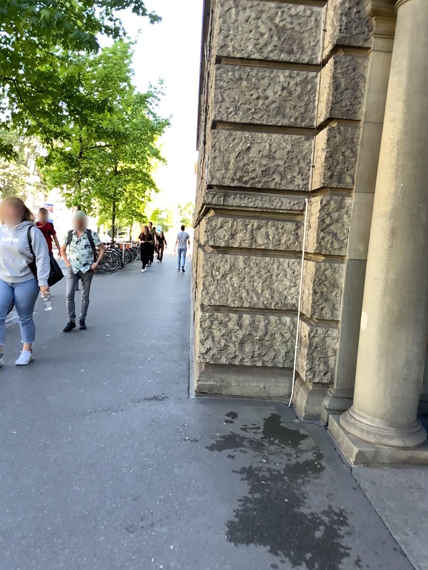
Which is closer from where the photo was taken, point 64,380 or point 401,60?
point 401,60

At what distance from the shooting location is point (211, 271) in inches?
157

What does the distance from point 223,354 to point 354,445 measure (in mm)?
1388

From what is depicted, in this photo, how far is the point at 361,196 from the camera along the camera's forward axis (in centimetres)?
352

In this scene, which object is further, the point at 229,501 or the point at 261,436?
the point at 261,436

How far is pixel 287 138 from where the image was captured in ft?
12.9

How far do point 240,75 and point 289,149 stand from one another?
711mm

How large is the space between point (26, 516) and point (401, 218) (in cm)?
265

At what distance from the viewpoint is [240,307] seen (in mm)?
4074

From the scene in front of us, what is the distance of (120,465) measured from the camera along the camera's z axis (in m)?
2.84

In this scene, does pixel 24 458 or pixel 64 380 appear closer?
pixel 24 458

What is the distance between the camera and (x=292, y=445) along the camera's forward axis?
10.7 ft

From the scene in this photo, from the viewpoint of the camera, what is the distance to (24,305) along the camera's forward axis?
4.65 m

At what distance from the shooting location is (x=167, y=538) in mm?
2205

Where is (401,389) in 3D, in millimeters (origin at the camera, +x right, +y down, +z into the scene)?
(1195, 683, 3045)

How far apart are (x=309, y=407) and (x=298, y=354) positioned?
0.44 m

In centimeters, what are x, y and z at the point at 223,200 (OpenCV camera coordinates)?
(7, -69, 393)

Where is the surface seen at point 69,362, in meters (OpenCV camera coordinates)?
(-1.47, 0.80, 4.77)

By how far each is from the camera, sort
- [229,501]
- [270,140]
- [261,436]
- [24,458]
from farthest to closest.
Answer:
[270,140] → [261,436] → [24,458] → [229,501]

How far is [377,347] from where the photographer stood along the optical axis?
10.3ft

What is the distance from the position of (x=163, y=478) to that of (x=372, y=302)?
5.69ft

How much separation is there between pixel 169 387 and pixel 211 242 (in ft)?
4.49

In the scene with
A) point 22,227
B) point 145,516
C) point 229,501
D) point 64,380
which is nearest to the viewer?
point 145,516
